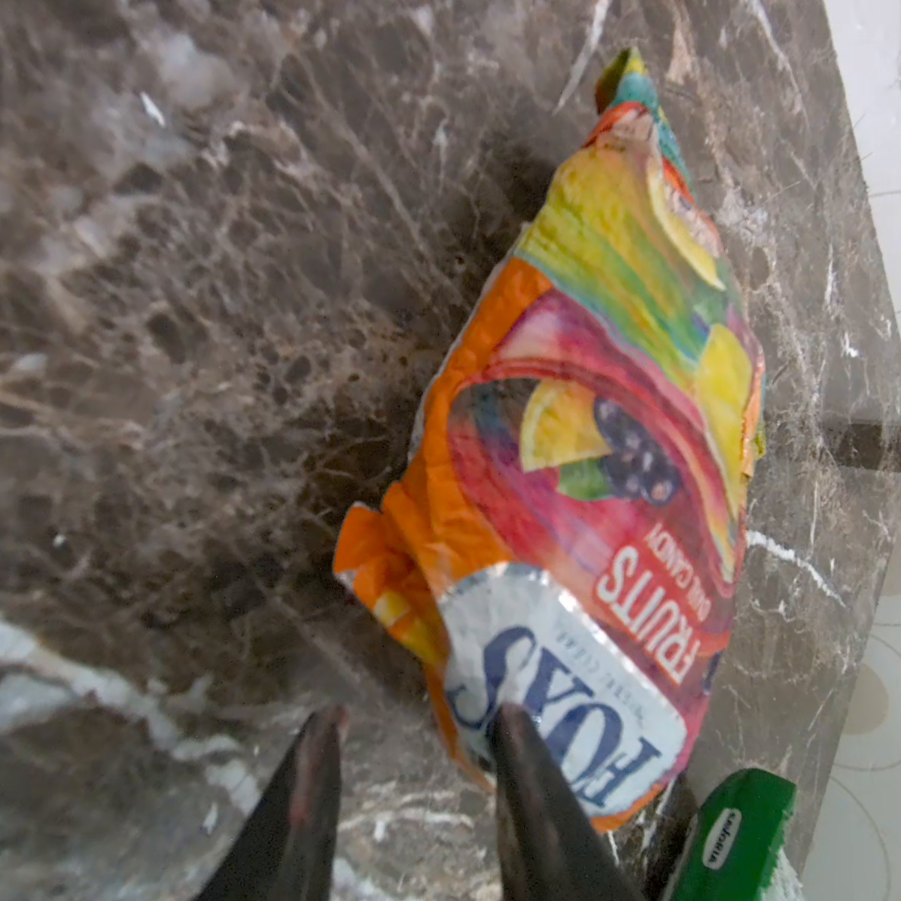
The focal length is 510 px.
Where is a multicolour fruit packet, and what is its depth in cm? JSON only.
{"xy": [595, 437], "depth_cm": 8.8}
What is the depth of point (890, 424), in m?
0.335
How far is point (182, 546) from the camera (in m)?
0.088
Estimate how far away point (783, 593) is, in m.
0.255
